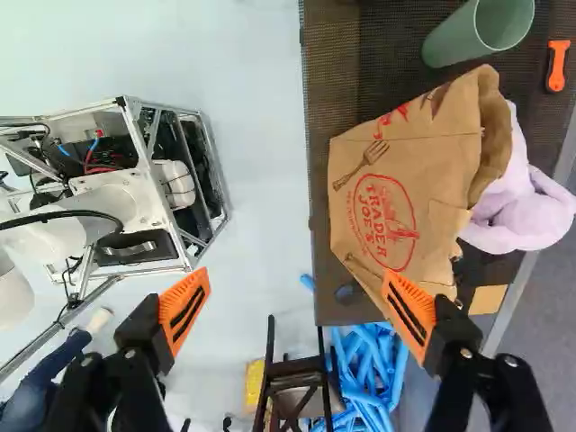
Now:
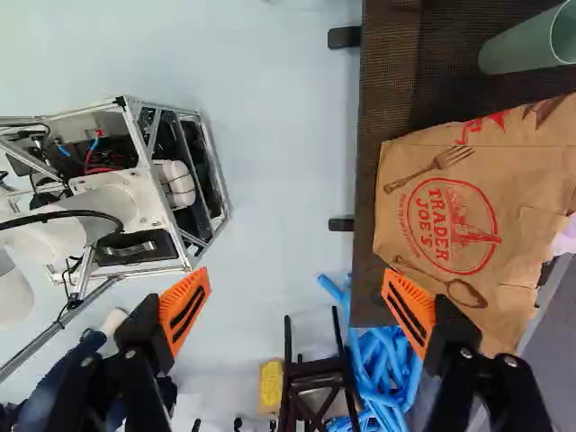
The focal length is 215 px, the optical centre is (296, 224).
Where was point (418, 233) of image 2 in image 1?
[364, 230]
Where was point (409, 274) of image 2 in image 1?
[358, 271]
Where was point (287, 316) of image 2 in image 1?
[271, 315]
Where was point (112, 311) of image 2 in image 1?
[98, 311]
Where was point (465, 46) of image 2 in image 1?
[408, 39]
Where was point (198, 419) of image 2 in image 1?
[188, 419]
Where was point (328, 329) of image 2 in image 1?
[312, 328]
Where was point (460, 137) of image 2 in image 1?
[376, 131]
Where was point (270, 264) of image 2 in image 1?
[252, 263]
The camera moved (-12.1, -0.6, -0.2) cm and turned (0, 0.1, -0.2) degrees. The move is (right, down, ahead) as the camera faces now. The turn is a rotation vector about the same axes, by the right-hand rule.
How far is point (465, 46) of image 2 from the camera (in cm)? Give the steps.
Match in image 1: (408, 39)
Lens distortion: too large to triangulate
Estimated depth ≈ 42.2 cm
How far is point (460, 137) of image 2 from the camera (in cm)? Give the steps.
Match in image 1: (376, 131)
Lens distortion: small
Without the rotation = (376, 131) rotated by (0, -0.1, 0.2) degrees = (376, 131)
Parallax in x = 376 - 460 = -84 px
Pixels from centre = 376 - 296 = 80 px
Depth = (focal length × move right - pixels from centre × move ahead) / parallax = (215 × (-12.1) - 80 × (-0.2)) / (-84) = (-2601.5 - (-16)) / (-84) = -2585.5 / (-84) = 30.8 cm
